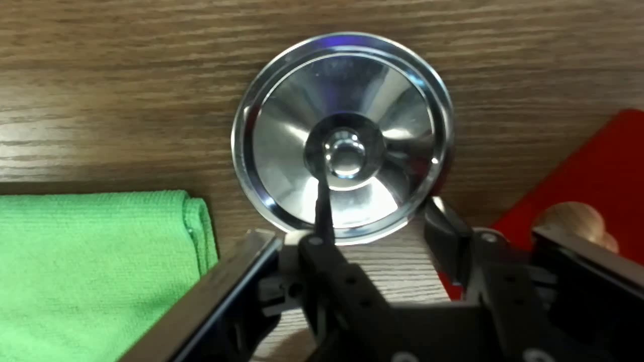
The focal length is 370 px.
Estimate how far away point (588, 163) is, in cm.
15.8
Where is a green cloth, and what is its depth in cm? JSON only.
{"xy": [108, 253], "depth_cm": 17.4}
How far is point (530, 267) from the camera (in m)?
0.111
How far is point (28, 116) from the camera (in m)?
0.159
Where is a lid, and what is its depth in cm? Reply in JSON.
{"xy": [347, 98], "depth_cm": 15.5}
